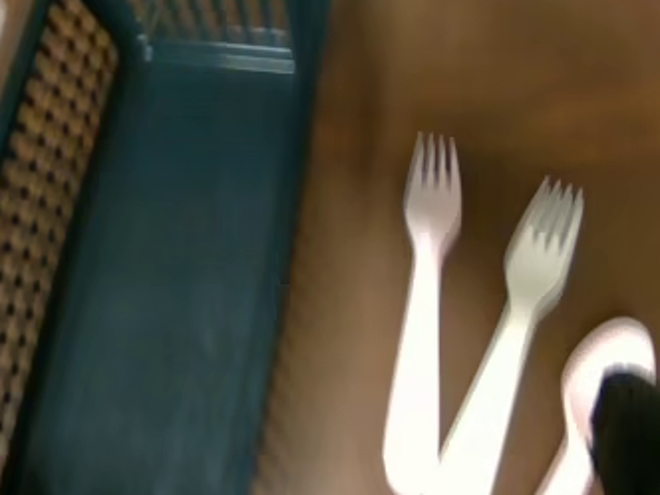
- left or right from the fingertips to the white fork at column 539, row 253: Right.
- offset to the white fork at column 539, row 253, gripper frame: Right: 0.117 m, then down: 0.086 m, then forward: 0.185 m.
